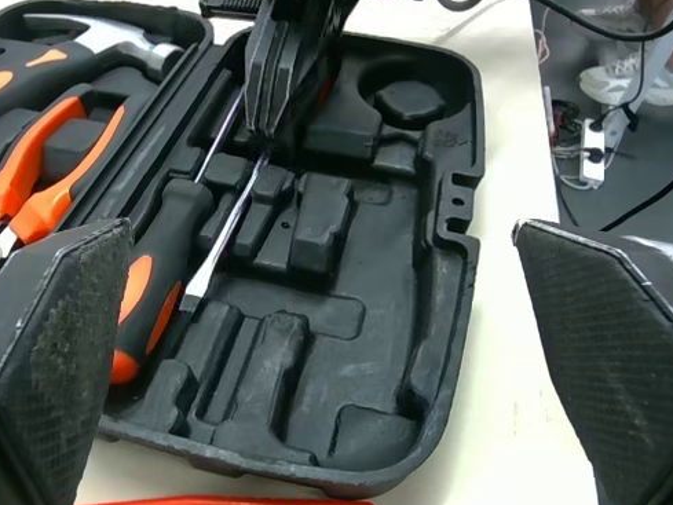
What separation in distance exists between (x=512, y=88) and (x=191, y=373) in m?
0.288

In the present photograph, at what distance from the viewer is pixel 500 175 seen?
12.75 inches

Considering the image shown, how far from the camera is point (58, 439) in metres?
0.064

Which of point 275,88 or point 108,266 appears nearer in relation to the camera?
point 108,266

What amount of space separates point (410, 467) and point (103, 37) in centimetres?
27.2

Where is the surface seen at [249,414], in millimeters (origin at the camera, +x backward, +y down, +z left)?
(-174, 53, 28)

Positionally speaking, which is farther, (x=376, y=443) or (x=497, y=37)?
(x=497, y=37)

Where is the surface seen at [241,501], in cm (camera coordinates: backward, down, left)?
(-16.8, 8.0, 3.0)

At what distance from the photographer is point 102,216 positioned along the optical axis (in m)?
0.211

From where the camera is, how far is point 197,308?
0.205 meters

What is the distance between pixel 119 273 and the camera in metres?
0.089

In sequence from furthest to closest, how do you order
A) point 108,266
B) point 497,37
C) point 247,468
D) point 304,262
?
1. point 497,37
2. point 304,262
3. point 247,468
4. point 108,266

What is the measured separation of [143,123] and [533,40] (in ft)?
0.972

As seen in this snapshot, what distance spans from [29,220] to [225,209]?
0.259ft

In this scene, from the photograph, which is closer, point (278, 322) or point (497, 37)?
point (278, 322)

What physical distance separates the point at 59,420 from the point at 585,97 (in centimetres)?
161.3

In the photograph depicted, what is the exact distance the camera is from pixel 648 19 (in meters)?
1.364

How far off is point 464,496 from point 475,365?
0.190 feet

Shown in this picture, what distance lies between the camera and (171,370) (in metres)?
0.176

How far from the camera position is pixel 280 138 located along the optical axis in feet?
0.812

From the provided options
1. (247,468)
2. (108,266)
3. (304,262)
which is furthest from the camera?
(304,262)

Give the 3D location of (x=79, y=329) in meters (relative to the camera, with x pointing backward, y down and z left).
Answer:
(-0.071, 0.010, 0.035)

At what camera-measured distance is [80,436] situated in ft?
0.231
